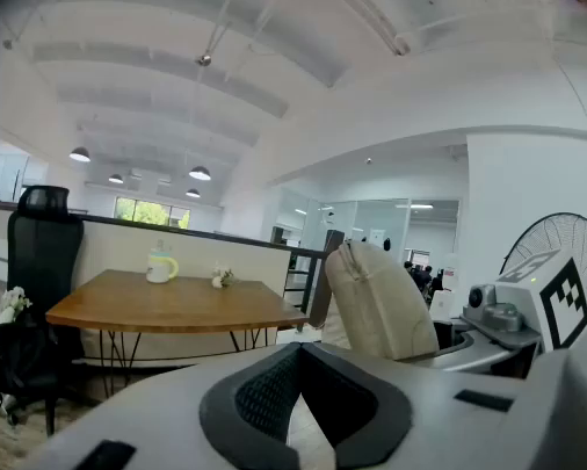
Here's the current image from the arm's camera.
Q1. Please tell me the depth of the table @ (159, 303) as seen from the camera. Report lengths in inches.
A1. approx. 21.9 inches

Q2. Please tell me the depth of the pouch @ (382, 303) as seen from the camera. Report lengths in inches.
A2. approx. 4.0 inches

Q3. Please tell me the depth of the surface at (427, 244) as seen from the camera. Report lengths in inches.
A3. approx. 146.3 inches

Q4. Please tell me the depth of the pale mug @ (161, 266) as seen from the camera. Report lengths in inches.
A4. approx. 30.0 inches

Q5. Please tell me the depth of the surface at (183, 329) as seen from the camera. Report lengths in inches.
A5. approx. 17.9 inches

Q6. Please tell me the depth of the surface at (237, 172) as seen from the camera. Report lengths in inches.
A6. approx. 199.7 inches

